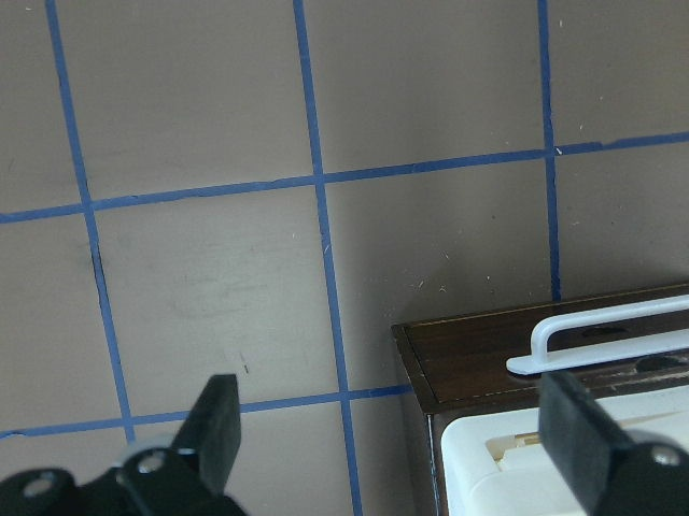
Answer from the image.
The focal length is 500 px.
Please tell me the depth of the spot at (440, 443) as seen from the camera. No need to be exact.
0.33m
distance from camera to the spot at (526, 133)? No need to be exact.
0.52m
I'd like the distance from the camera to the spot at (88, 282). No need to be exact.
0.53m
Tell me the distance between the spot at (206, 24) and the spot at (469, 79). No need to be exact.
0.27m
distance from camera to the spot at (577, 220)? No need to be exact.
0.53m
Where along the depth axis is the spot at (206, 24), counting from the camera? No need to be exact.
0.49m
